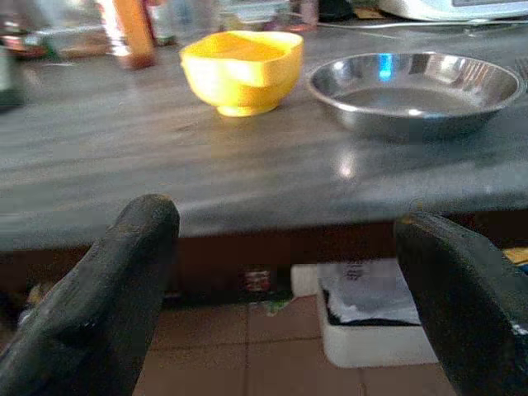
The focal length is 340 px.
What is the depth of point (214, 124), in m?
0.297
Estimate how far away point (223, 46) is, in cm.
32.6
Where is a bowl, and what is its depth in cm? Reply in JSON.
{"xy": [242, 71], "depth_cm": 24.8}
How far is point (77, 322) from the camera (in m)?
0.055
